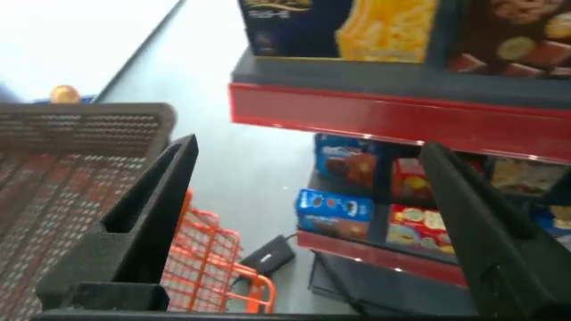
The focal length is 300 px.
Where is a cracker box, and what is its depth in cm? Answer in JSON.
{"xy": [334, 214], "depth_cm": 52.7}
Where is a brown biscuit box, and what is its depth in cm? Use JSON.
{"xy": [514, 38], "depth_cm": 19.2}
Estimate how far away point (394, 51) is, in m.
0.235
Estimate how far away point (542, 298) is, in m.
0.067
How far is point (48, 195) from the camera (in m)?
0.424
